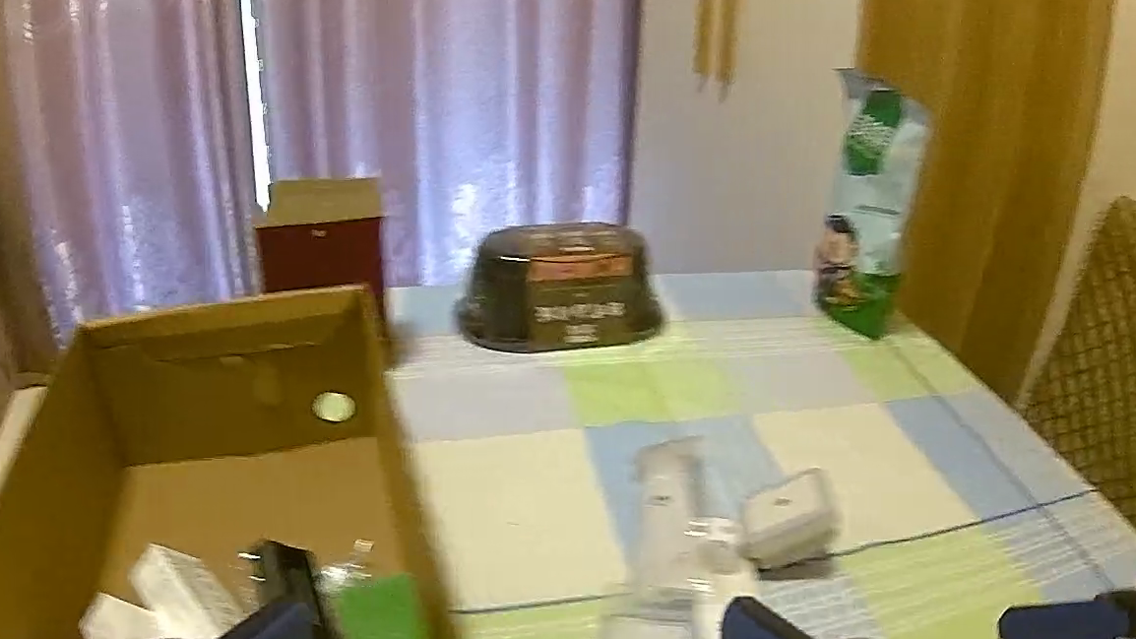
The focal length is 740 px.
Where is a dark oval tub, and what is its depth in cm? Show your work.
Pixel: (558, 291)
Edges: (463, 294), (650, 280)
Size in the image = √((650 - 463)² + (294 - 280)²) = 188 px
Real size ≈ 18.0 cm
Distance = focal length × real size / size in the image = 740 × 18.0 / 188 = 70.9 cm
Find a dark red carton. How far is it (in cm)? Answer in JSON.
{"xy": [318, 241], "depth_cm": 56.3}
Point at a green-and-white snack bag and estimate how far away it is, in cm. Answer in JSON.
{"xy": [868, 194], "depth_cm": 66.5}
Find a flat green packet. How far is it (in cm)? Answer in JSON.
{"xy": [383, 625], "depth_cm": 26.9}
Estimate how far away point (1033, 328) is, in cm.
101.2
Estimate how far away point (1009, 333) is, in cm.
101.5
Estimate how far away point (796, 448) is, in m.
0.57
